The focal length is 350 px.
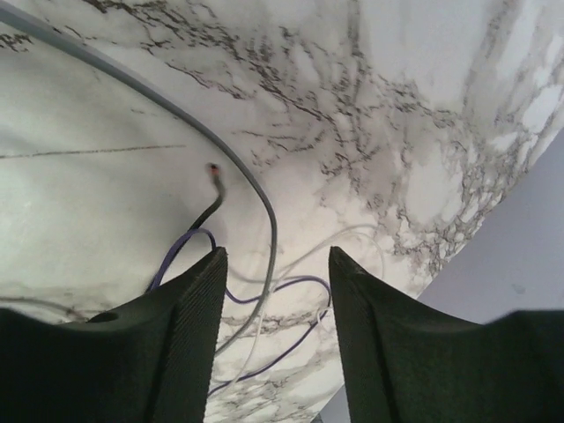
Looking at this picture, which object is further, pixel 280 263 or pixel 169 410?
pixel 280 263

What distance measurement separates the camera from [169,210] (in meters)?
0.132

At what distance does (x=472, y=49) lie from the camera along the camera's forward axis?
180mm

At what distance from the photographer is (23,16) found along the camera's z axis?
0.261ft

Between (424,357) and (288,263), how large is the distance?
14.9cm

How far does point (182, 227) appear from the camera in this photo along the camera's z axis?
5.54 inches

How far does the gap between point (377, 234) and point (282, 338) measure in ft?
0.329

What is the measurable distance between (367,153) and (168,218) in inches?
4.15

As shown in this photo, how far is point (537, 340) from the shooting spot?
0.107ft

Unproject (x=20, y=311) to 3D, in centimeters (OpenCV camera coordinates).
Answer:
(-9.3, 3.5, 12.1)

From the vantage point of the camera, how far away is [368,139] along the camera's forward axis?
0.574 feet

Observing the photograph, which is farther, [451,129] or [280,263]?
[451,129]

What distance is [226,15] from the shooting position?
0.341ft

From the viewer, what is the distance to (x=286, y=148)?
0.147 meters

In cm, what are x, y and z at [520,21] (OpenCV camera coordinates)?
(13.1, -10.6, 19.0)

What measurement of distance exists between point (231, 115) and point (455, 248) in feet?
1.007

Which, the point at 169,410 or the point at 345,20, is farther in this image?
the point at 345,20

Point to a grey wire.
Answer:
(264, 198)
